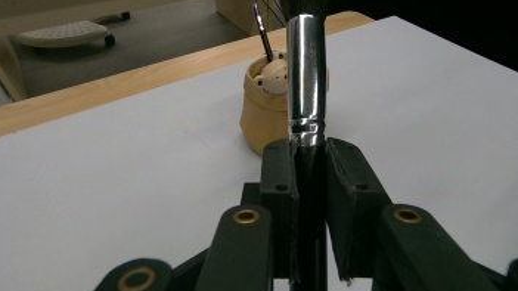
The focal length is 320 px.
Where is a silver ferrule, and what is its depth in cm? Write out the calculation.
Position in the image: (304, 25)
Endpoints: (306, 15), (308, 145)
Apparent span = √((308 − 306)² + (145 − 15)²) = 130 px
True span ≈ 3.8 cm
Distance from the camera = focal length × true span ÷ apparent span = 320 × 3.8 ÷ 130 = 9.4 cm
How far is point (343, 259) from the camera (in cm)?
7.7
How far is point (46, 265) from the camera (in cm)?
23.3
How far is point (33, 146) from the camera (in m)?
0.32
